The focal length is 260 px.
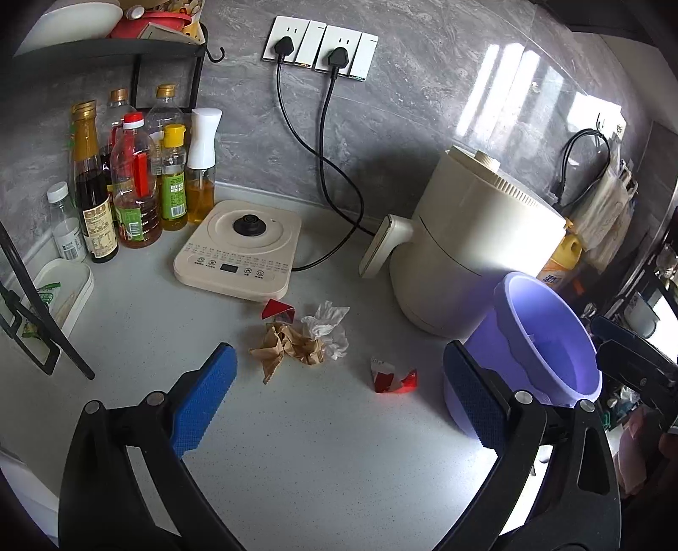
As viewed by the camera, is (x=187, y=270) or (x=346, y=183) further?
(x=346, y=183)

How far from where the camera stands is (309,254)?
17.86 inches

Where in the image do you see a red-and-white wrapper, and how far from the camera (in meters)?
[392, 377], 0.299 meters

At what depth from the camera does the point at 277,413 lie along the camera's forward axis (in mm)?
241

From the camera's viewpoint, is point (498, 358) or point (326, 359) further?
point (326, 359)

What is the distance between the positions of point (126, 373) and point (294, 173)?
0.423m

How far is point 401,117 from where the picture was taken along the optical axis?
387 mm

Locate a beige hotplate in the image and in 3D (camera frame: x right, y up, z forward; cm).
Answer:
(242,250), at (-14.5, 3.2, 37.3)

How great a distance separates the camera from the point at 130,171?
0.266m

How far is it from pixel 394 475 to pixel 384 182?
468 mm

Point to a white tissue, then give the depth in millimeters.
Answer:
(331, 324), 330 millimeters

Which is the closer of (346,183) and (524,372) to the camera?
(524,372)

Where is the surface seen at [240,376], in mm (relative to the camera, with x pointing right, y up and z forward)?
(-109, -116, 259)

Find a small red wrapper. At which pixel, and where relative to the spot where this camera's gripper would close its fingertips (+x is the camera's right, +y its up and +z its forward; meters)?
(278, 312), offset (-0.072, -0.014, 0.176)

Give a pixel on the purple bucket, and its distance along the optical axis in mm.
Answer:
[547, 339], 287 mm

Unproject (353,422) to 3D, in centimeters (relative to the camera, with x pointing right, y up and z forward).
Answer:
(1.6, -16.7, 25.4)

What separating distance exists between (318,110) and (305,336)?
14.19 inches

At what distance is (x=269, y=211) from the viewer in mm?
472

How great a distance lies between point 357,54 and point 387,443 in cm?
54.4

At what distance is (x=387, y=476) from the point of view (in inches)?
8.28

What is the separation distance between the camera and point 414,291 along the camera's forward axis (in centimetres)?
37.2

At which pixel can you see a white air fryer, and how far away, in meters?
(475, 254), 0.289 meters

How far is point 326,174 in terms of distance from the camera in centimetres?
46.3
